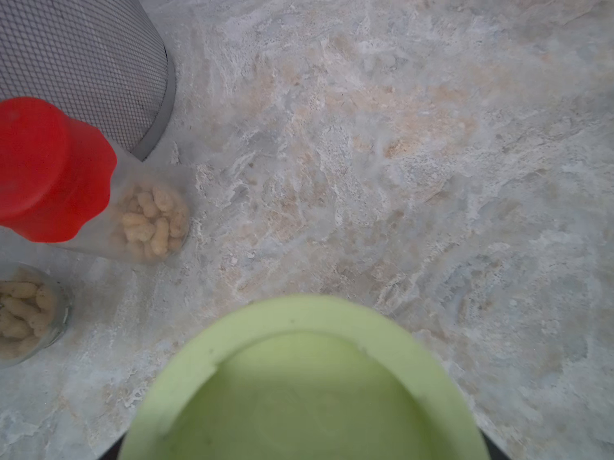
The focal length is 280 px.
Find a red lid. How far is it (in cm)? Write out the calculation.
Position in the image: (32, 163)
Edge pixels: (10, 228), (58, 109)
Size in the image = sqrt((58 - 10)^2 + (228 - 109)^2) = 128 px
Physical size: about 6.3 cm
Distance from the camera = focal length * physical size / size in the image = 280 * 6.3 / 128 = 13.8 cm
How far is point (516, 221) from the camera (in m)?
0.242
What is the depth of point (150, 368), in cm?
24.1
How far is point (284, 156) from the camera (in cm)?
27.1
